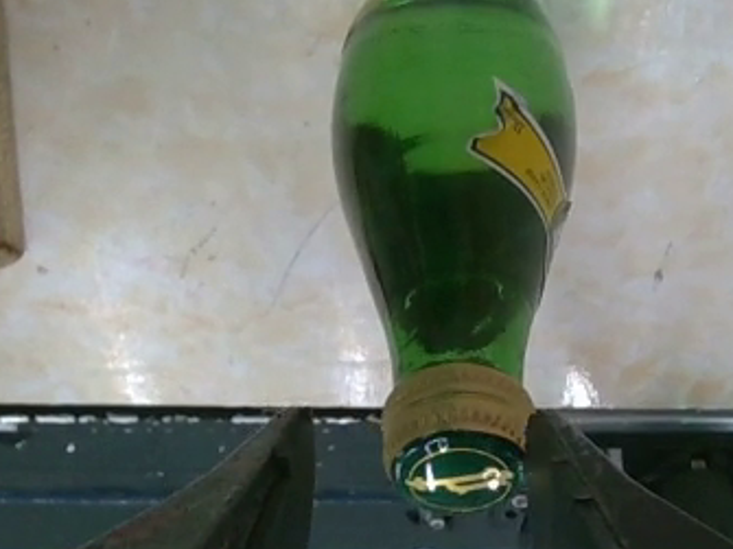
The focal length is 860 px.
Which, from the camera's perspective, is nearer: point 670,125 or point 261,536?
point 261,536

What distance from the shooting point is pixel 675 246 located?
0.346 meters

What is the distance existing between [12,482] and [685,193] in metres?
0.374

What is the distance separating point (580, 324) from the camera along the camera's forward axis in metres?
0.377

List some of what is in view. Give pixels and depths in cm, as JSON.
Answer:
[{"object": "bottle", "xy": [456, 178], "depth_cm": 18.4}]

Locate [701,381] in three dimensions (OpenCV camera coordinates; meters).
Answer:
(0.160, 0.051, 0.396)

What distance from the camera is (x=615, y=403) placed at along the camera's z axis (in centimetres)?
41.0

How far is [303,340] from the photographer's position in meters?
0.395

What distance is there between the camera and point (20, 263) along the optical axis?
0.377 metres

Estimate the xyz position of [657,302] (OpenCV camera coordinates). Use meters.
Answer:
(0.128, 0.012, 0.367)

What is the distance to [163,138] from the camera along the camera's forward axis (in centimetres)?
33.2

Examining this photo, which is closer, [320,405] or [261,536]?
[261,536]

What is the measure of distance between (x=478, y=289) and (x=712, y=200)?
201 millimetres

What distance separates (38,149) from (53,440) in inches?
6.95

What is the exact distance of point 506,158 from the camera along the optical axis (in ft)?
0.621

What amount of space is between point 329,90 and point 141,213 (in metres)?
0.097

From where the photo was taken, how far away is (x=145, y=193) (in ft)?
1.144

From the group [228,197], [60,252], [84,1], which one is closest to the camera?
[84,1]
